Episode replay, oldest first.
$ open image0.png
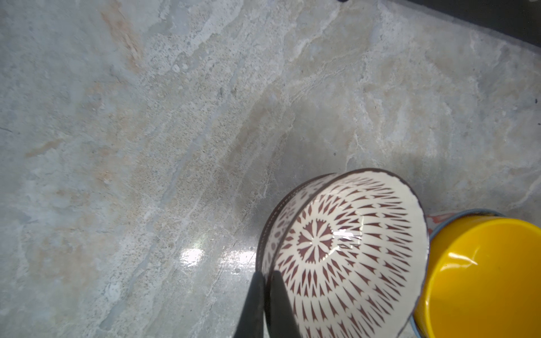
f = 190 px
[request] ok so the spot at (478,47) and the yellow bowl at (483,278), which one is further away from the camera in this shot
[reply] spot at (478,47)
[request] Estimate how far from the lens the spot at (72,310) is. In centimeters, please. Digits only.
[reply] 16.2
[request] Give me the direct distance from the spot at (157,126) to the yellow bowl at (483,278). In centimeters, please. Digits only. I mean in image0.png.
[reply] 30.9
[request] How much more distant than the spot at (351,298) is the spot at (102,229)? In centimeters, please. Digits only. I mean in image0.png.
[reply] 2.1
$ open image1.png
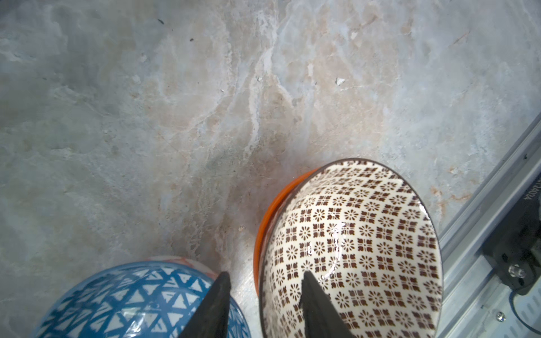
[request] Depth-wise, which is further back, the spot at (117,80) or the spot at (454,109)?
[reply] spot at (454,109)
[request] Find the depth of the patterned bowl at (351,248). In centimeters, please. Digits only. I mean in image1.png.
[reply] 15.2
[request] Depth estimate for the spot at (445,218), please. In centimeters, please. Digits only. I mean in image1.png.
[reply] 20.1
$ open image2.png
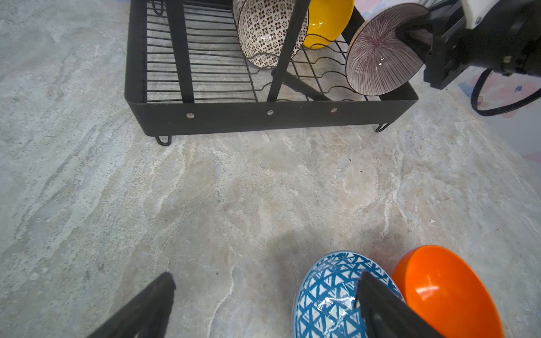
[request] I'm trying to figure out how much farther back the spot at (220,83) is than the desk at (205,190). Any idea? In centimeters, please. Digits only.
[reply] 7.9
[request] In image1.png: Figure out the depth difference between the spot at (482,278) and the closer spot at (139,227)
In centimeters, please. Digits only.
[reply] 5.9
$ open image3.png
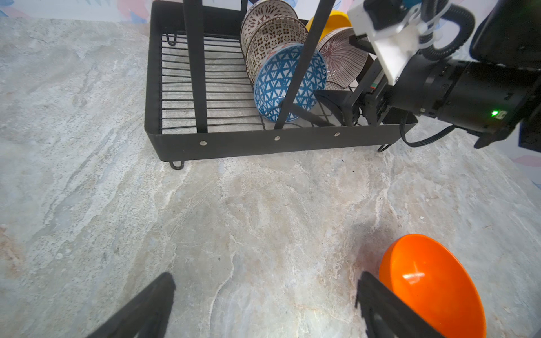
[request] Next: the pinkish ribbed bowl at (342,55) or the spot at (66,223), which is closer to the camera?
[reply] spot at (66,223)
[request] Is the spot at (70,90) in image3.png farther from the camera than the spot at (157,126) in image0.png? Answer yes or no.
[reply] yes
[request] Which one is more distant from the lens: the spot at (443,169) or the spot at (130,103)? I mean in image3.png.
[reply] spot at (443,169)
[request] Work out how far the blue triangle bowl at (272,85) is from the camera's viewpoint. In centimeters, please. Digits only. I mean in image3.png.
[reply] 28.6
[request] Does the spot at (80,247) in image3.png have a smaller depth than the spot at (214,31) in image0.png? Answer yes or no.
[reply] no
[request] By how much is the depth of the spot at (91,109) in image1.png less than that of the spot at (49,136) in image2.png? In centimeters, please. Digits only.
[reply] 8.0
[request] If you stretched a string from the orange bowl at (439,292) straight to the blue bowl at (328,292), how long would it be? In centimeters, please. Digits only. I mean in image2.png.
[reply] 14.3
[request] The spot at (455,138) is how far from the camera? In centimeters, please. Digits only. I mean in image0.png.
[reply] 20.7
